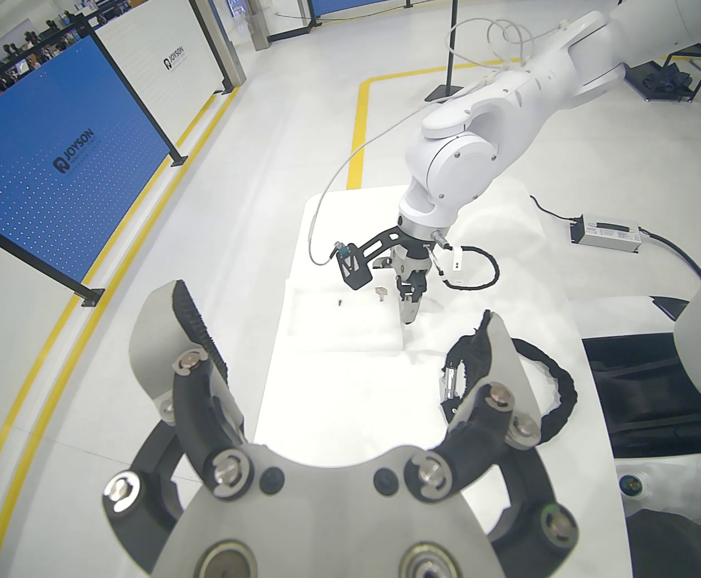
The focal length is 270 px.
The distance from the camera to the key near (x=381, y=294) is 58.1 centimetres.
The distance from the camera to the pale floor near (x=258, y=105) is 282.0 centimetres.
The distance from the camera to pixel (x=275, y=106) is 272.6 centimetres.
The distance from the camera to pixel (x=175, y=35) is 229.4 centimetres.
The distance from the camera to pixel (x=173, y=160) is 241.8 centimetres.
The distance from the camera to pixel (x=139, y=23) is 190.2 centimetres.
